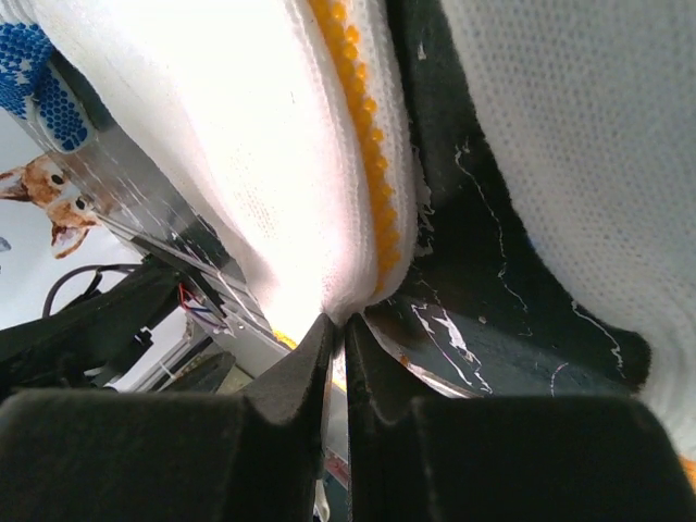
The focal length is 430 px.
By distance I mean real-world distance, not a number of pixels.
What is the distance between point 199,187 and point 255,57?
0.276ft

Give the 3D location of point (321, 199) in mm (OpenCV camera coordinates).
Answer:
(-7, -17, 107)

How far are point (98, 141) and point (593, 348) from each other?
0.33m

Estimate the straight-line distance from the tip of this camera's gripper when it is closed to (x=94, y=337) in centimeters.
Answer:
11.0

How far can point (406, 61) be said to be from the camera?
0.08 metres

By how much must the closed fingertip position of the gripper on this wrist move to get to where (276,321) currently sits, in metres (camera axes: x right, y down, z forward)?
(-0.030, 0.006, 0.046)

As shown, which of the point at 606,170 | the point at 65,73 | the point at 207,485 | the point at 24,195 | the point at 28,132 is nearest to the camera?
the point at 207,485

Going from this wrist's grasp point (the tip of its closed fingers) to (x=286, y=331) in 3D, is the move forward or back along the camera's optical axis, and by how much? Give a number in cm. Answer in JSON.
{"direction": "forward", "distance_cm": 4.3}

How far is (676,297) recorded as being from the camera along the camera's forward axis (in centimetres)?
6.5

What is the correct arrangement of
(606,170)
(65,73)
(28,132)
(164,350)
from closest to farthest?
1. (606,170)
2. (65,73)
3. (28,132)
4. (164,350)

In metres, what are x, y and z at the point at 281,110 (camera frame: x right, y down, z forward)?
(-0.015, -0.034, 0.094)

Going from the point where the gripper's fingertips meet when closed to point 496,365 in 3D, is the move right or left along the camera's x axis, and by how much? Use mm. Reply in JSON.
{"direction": "right", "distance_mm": 51}

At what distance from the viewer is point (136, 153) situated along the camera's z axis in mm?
259

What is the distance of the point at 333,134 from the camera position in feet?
0.29

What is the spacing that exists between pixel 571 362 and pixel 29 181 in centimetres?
76.8

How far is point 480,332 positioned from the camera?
0.13 meters

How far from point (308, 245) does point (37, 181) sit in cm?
70.2

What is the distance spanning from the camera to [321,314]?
141 mm

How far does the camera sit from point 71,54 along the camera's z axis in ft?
0.48

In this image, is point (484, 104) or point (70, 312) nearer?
point (484, 104)

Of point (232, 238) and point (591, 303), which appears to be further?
point (232, 238)

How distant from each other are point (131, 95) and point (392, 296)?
114 mm

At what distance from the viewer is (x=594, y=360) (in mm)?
103

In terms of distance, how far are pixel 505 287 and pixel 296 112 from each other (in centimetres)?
6.5

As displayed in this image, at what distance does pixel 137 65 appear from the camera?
0.13 meters

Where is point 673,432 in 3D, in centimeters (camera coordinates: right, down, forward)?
(6.4, 3.3, 8.3)

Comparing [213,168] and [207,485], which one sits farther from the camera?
[213,168]
